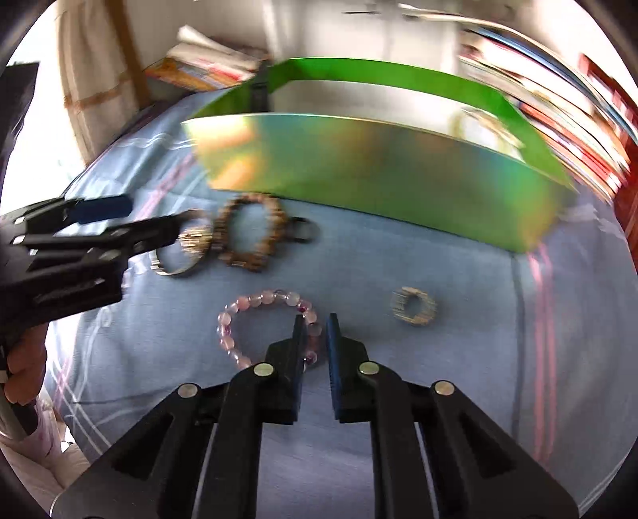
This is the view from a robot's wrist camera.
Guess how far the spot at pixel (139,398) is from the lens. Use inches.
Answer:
approximately 4.2 inches
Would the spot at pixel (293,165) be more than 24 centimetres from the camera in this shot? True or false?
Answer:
false
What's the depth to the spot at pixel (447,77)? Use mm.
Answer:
approximately 198 millimetres
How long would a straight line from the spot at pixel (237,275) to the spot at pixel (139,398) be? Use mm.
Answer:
approximately 109 millimetres
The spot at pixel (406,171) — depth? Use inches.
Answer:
approximately 5.1 inches
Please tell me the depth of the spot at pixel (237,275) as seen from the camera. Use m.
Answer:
approximately 0.153 metres
